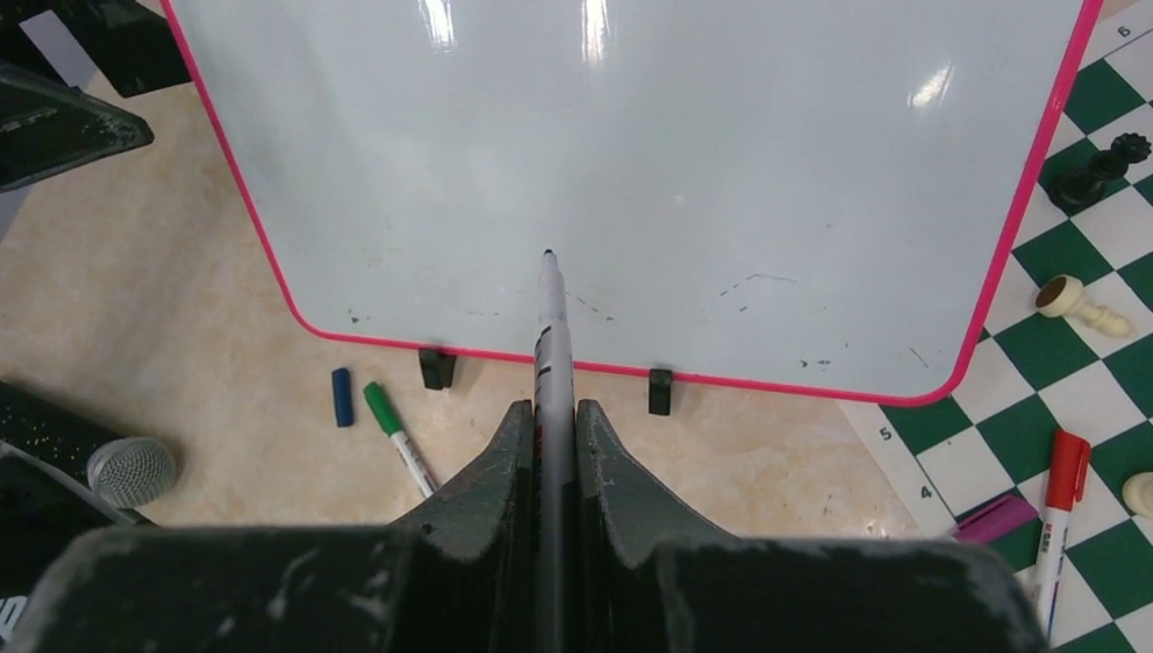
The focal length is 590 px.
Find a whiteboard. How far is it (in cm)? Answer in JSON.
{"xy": [758, 155], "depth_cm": 26.6}
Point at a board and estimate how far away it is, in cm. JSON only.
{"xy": [963, 448], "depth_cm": 32.6}
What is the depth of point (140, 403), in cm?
47.2
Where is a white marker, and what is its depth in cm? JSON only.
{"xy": [554, 346], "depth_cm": 15.1}
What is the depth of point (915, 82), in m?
0.233
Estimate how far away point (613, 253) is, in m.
0.316
